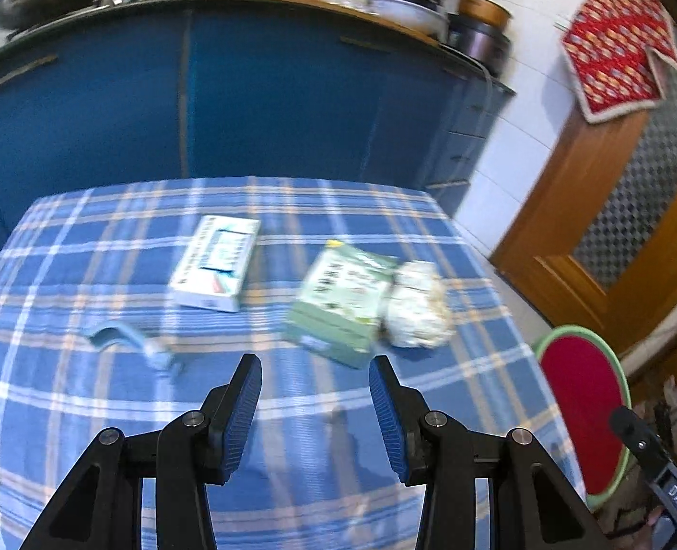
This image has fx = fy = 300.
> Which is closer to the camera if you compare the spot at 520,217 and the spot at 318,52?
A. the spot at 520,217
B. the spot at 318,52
B
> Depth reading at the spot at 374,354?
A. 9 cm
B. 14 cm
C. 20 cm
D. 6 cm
C
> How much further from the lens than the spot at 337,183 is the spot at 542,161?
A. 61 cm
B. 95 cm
A
